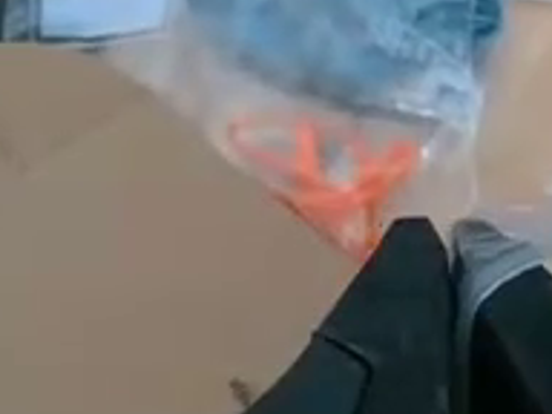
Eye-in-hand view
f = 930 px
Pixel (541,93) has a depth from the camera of 13.5 inches.
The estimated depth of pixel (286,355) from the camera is 10.2 inches.
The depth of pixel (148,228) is 11.3 inches.
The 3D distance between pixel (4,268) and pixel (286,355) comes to 3.3 inches.
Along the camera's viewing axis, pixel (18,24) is 13.0 inches out.
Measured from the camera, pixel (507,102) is 13.5 inches away.
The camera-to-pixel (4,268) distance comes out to 10.9 inches.
